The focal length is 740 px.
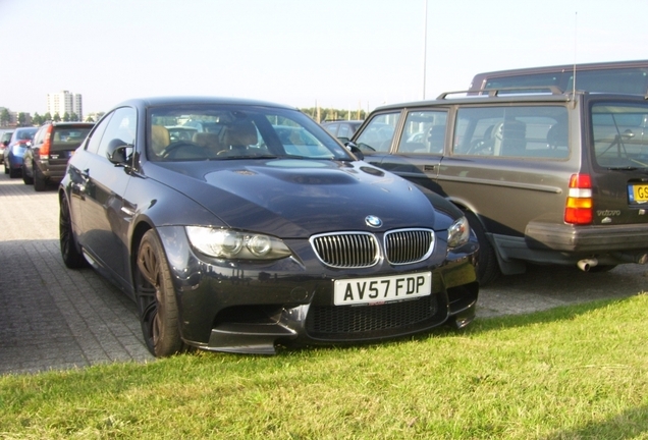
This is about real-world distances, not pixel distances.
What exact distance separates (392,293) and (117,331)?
199 cm

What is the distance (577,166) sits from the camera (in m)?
5.63

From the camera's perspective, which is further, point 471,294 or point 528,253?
point 528,253

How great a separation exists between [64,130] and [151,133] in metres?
12.7

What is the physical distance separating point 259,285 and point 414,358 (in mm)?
915

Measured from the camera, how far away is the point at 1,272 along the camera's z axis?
22.8 ft

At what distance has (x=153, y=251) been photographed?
166 inches

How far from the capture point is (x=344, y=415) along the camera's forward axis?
10.3 ft

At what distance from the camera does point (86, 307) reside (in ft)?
18.5

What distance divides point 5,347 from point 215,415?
207cm

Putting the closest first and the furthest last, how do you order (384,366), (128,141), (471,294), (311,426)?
(311,426) < (384,366) < (471,294) < (128,141)

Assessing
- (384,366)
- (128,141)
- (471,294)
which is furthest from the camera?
(128,141)

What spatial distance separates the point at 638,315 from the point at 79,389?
3726mm

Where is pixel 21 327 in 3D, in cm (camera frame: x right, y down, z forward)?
(-205, 73, 502)

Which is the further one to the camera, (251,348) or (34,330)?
(34,330)

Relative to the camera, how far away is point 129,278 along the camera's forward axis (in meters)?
4.79

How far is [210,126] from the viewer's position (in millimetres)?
5355

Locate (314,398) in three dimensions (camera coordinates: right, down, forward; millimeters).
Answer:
(-43, 802, 3316)

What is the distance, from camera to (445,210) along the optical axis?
4742mm

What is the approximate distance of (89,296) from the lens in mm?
5992

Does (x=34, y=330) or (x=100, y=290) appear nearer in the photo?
(x=34, y=330)

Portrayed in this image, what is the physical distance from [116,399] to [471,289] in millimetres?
2348

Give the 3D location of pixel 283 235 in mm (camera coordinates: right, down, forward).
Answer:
(-217, 85, 3986)
